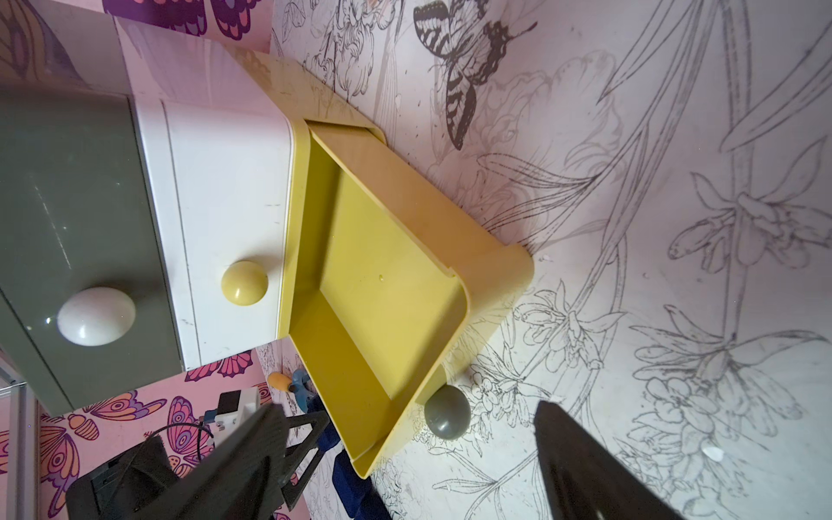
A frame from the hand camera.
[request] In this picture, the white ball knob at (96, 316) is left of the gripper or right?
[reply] left
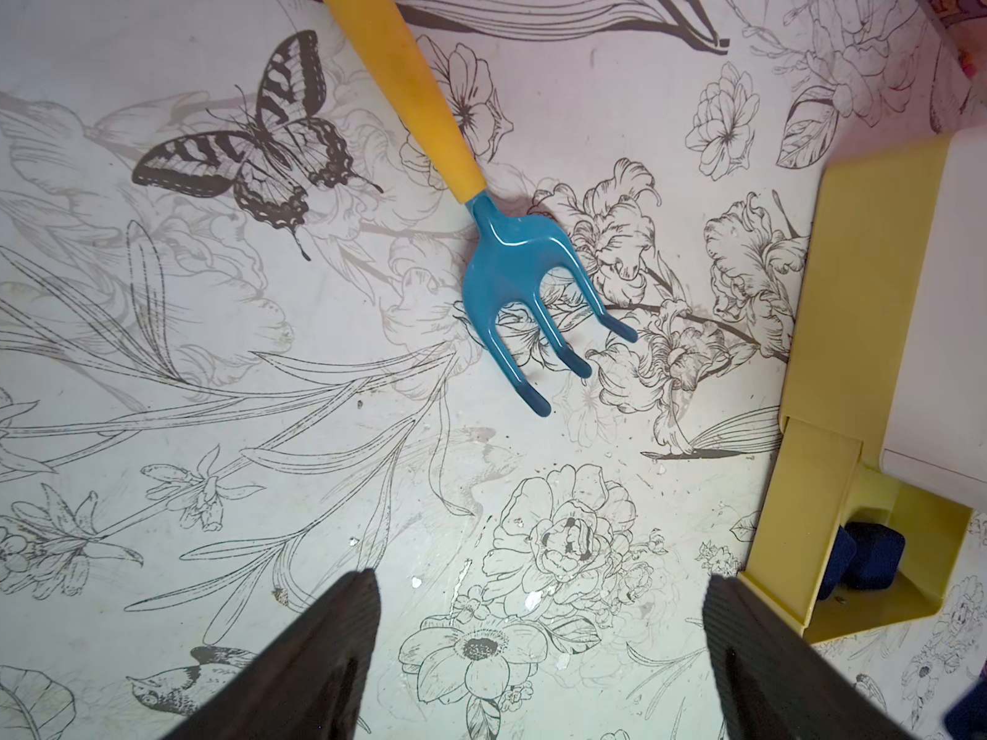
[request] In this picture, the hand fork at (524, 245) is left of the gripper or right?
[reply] left
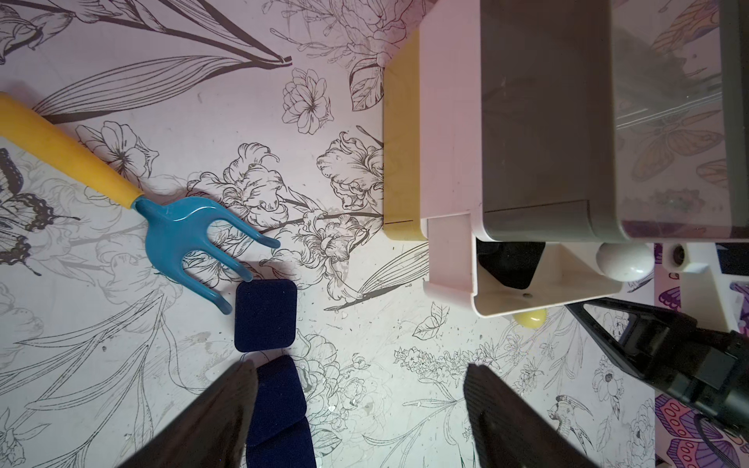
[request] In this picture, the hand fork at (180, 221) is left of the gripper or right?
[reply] left
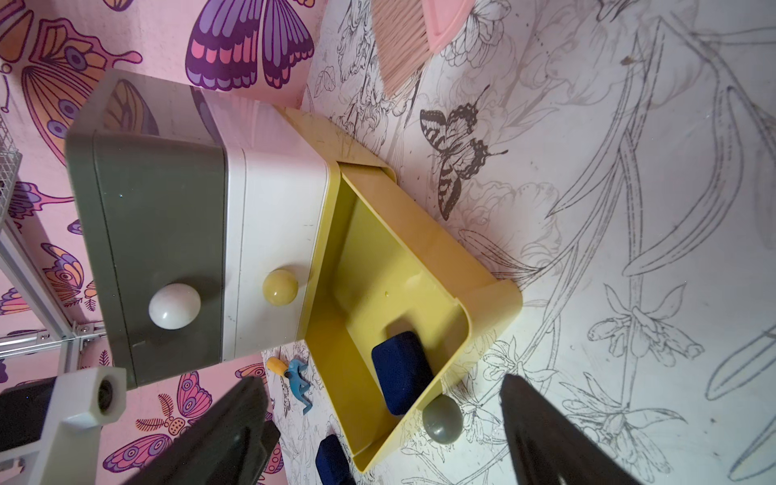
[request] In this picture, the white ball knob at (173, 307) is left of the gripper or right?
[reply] left
